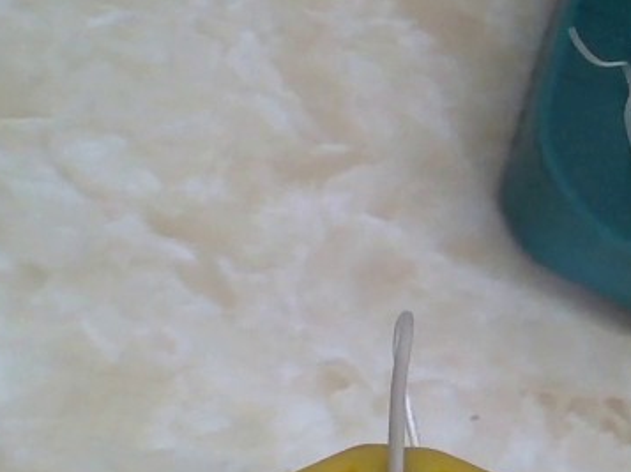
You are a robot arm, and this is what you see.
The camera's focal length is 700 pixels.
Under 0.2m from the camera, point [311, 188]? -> No.
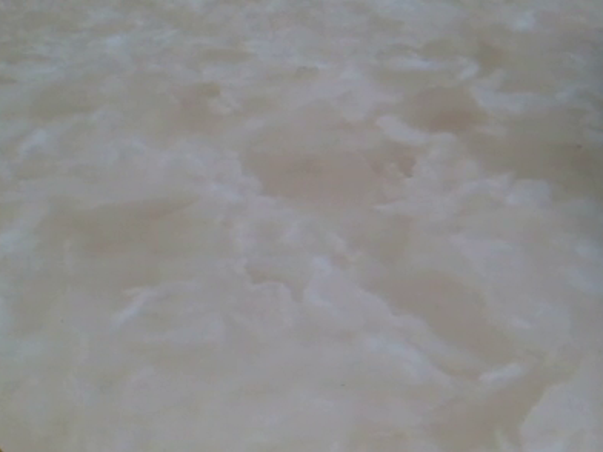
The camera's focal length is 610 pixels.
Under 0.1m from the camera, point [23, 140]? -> No.
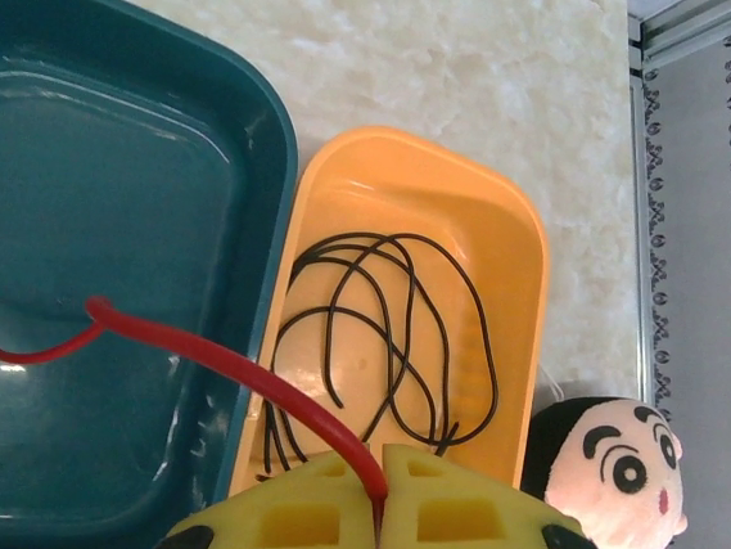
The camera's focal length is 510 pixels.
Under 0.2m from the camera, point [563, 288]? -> No.
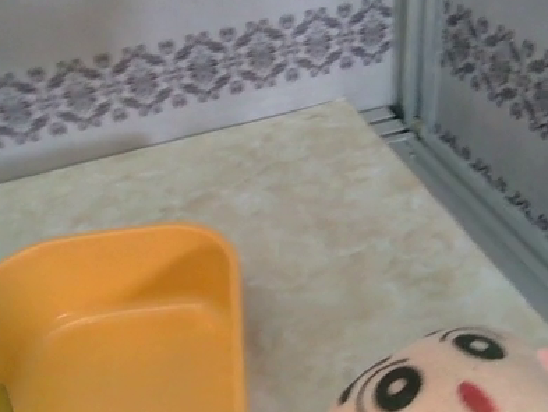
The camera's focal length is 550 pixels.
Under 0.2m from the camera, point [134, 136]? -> No.
